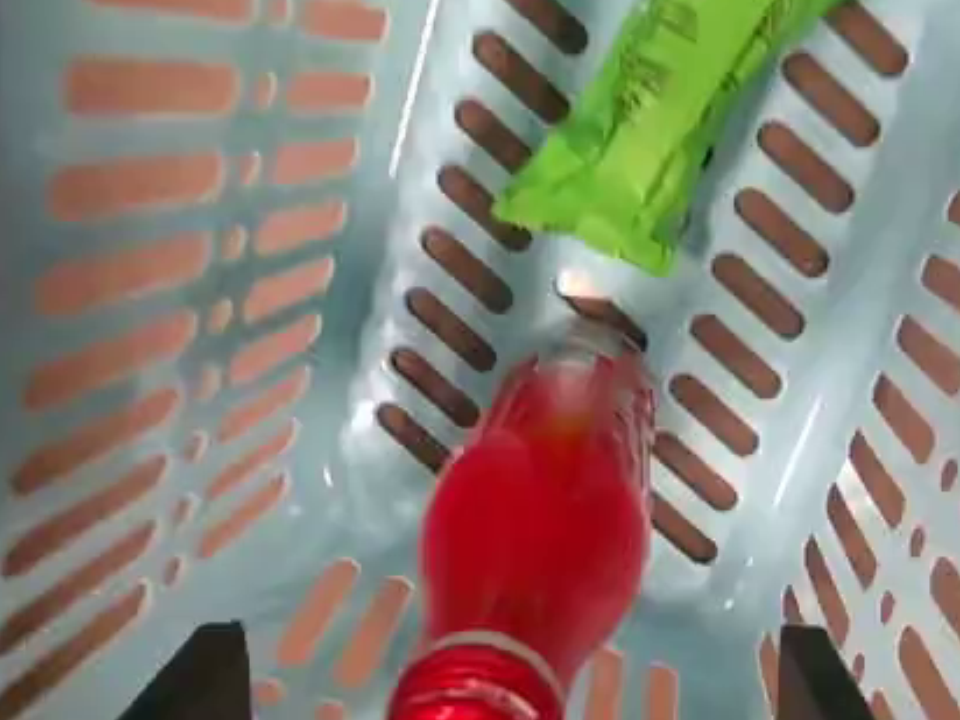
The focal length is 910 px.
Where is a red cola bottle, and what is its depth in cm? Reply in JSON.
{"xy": [518, 572], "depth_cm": 17.2}
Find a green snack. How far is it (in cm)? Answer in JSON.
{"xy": [688, 47], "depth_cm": 23.4}
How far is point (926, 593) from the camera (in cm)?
20.9
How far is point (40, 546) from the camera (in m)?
0.184
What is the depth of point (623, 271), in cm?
29.5
